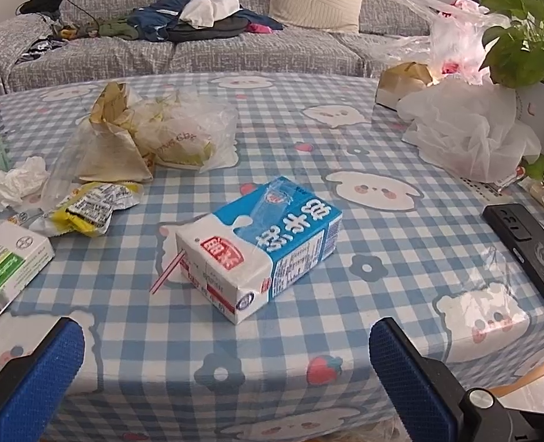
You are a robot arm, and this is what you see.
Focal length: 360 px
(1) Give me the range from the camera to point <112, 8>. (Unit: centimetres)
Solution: 134 centimetres
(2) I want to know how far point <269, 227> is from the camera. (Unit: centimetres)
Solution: 25 centimetres
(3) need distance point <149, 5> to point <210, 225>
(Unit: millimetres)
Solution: 1459 millimetres
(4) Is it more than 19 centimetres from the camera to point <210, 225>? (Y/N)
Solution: Y
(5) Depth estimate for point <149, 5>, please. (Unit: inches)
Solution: 50 inches
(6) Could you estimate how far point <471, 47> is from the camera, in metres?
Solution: 0.53 metres
